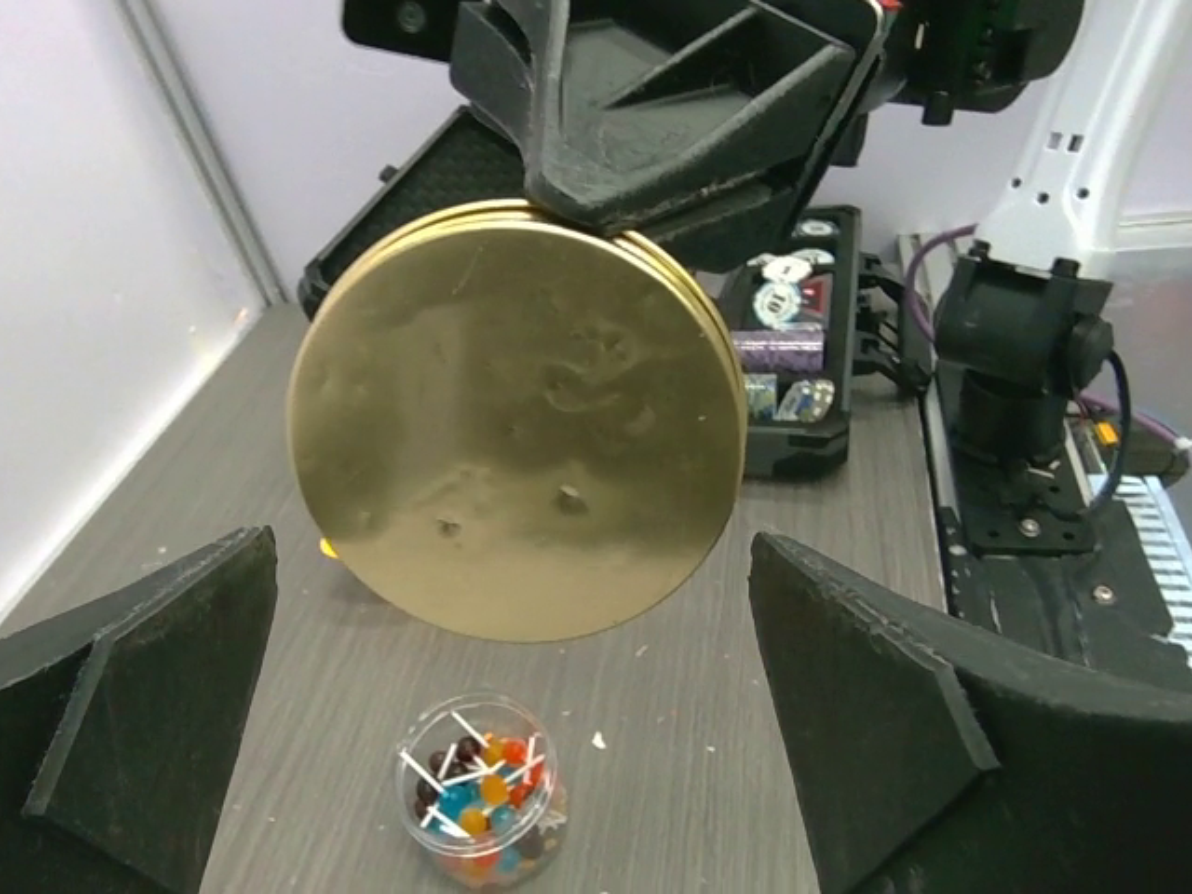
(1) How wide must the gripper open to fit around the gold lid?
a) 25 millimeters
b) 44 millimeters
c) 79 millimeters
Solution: c
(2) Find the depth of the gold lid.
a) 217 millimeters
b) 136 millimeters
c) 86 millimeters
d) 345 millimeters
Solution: b
